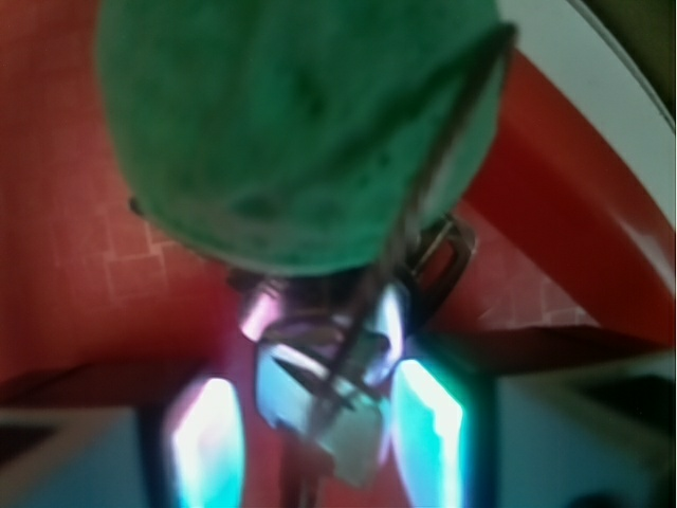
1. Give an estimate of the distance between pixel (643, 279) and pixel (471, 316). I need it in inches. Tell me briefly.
The real-world distance between pixel (643, 279) and pixel (471, 316) is approximately 1.3 inches.
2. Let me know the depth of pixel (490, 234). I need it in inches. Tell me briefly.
The depth of pixel (490, 234) is 2.6 inches.
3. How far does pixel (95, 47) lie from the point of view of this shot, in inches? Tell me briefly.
The camera is separated from pixel (95, 47) by 2.0 inches.
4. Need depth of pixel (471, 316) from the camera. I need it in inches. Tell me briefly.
Pixel (471, 316) lies at roughly 2.7 inches from the camera.
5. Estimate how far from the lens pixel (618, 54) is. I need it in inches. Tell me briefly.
The depth of pixel (618, 54) is 2.9 inches.
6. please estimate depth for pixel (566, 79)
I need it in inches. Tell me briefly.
Pixel (566, 79) lies at roughly 2.8 inches from the camera.
